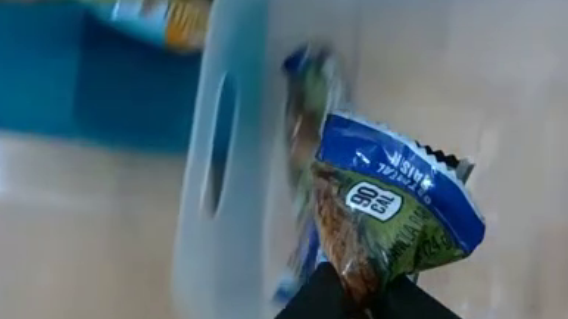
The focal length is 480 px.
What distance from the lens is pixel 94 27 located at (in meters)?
0.282

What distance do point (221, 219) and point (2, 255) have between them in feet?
0.444

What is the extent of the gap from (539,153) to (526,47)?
0.052m

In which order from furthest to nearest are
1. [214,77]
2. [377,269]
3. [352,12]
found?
1. [352,12]
2. [214,77]
3. [377,269]

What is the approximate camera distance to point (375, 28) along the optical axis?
0.246m

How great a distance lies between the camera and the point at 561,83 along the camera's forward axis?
0.221 meters

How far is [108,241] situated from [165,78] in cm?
9.5

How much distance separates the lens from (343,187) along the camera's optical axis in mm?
98

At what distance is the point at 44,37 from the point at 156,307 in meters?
0.157

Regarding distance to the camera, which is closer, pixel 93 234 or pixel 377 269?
pixel 377 269

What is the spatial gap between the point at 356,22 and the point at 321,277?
18.3cm

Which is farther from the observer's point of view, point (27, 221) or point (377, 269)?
point (27, 221)

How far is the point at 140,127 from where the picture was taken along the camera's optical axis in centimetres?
26.9

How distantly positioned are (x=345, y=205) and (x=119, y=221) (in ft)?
0.654

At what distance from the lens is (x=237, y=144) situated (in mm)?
254

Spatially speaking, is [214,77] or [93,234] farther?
[93,234]

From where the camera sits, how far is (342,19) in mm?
251

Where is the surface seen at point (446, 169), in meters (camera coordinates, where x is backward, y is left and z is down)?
(-0.096, -0.033, 0.002)

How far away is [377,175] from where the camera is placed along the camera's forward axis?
9.7 cm

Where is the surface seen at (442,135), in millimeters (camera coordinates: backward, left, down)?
(-231, -78, -11)

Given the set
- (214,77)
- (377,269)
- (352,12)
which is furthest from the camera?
(352,12)

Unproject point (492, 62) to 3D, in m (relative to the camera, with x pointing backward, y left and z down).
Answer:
(-0.230, -0.102, -0.047)

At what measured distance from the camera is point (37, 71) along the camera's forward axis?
26.1cm
